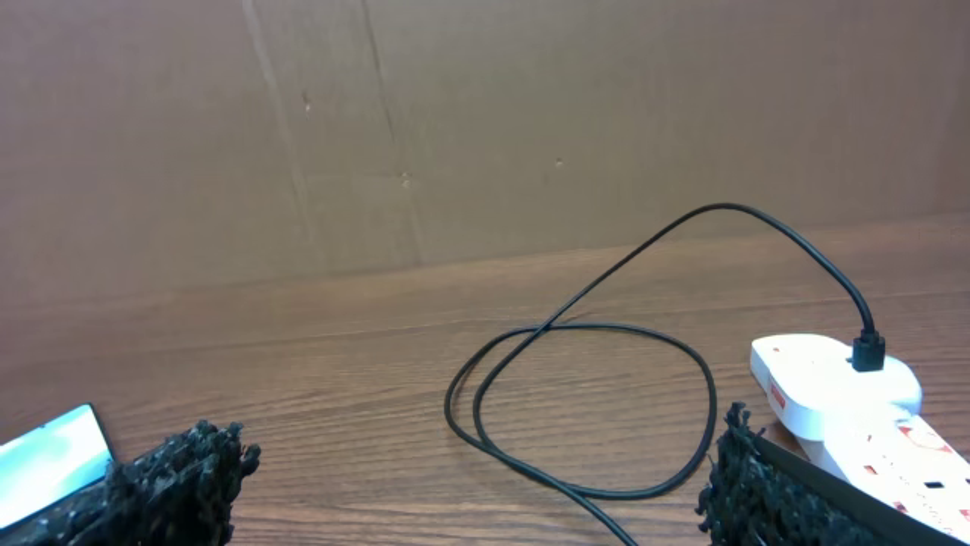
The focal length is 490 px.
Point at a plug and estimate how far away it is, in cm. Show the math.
Pixel: (870, 342)
Opposite edges: (868, 332), (868, 370)
Size in the image = 370 - 332 = 38 px
Actual size ~ 2.1 cm
Depth = focal length * actual size / size in the image = 490 * 2.1 / 38 = 27.1 cm
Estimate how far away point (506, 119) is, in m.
0.574
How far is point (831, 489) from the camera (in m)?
0.068
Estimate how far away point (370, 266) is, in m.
0.674
